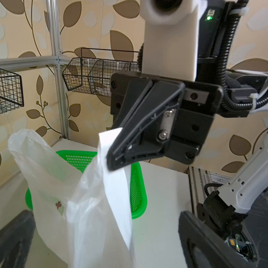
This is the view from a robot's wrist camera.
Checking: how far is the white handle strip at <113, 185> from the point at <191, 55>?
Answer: 12.0 cm
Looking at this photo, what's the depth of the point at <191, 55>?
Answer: 13.9 cm
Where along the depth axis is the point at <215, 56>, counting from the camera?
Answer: 18.7 cm
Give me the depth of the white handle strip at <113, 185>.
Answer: 10.7 cm
